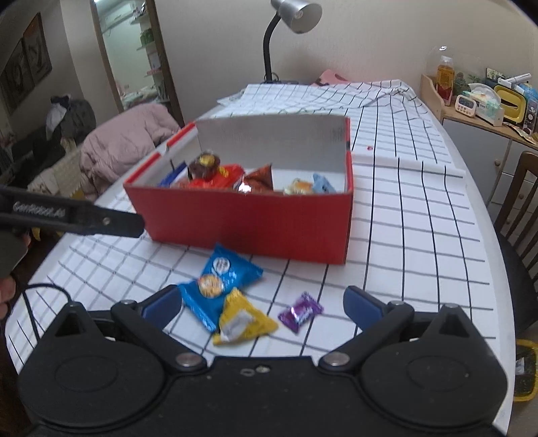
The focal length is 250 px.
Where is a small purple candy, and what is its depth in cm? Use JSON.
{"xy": [300, 312], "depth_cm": 24.2}
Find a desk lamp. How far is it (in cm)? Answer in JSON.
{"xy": [292, 16], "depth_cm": 56.8}
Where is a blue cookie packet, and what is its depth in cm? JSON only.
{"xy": [219, 279], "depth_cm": 26.0}
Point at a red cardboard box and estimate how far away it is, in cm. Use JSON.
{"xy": [242, 219], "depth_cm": 26.5}
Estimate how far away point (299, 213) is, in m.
0.237
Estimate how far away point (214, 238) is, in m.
0.309
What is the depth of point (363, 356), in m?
0.057
